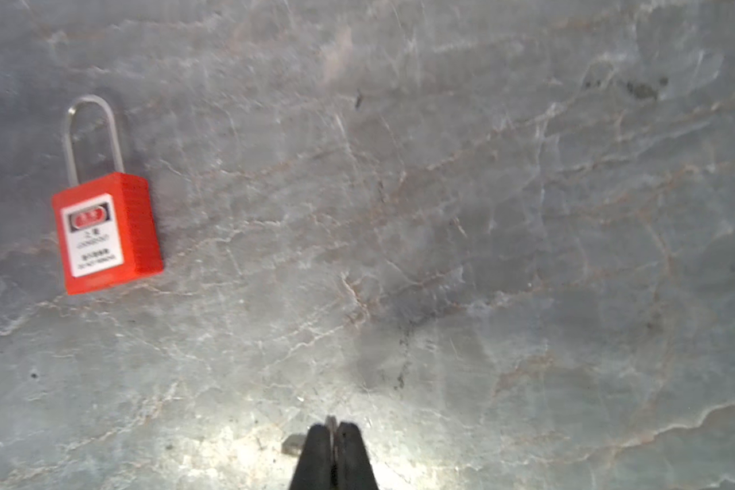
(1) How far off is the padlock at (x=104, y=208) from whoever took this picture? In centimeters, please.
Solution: 17.4 centimeters
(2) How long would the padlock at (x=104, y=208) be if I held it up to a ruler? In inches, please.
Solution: 3.8 inches
